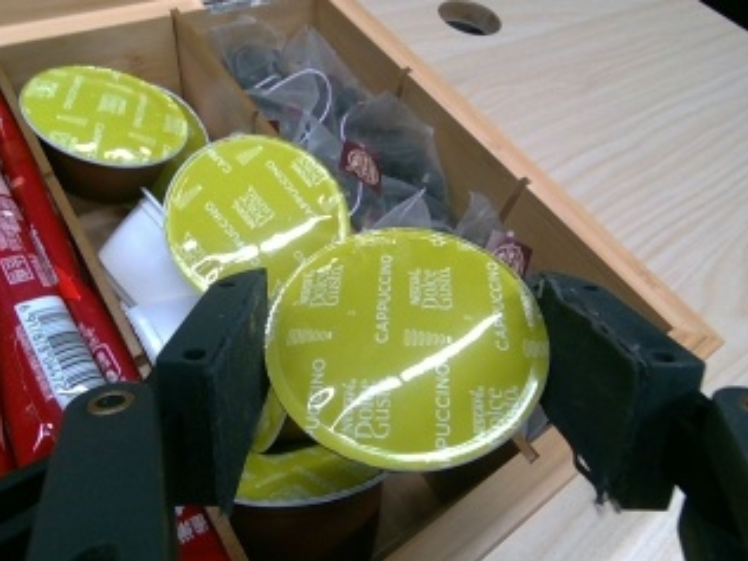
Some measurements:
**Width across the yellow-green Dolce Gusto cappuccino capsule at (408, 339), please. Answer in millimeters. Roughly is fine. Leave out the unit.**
45

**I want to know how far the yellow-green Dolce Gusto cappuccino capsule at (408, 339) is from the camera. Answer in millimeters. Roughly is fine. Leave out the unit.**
82

